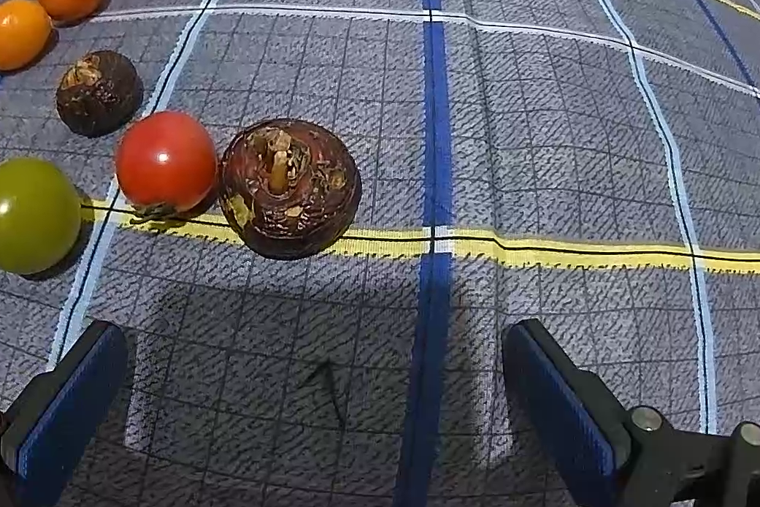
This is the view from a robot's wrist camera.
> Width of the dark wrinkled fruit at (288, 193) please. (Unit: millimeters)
38mm
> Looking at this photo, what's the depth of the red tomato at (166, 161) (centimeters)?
11.8cm
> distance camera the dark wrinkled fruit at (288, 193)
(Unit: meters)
0.115m
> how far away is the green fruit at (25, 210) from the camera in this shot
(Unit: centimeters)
10.9cm
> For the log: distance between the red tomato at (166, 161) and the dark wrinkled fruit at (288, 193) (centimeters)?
3.5cm
